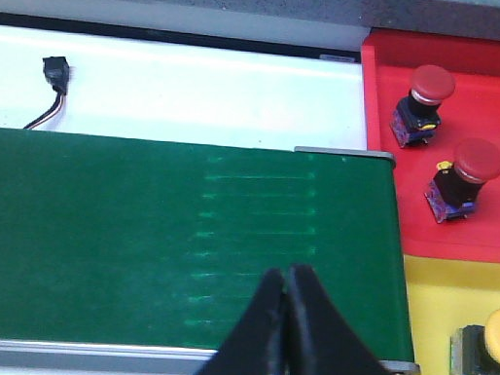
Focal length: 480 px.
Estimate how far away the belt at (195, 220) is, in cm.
34.0
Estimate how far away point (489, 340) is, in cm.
29.5
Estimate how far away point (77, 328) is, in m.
0.281
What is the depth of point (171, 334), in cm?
28.4
